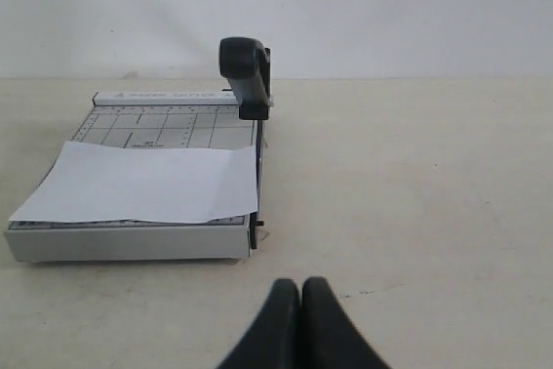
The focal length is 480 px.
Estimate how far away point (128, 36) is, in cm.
64.3
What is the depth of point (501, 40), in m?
0.64
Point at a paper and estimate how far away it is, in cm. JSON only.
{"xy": [96, 184], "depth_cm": 40.3}
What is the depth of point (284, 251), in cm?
39.4
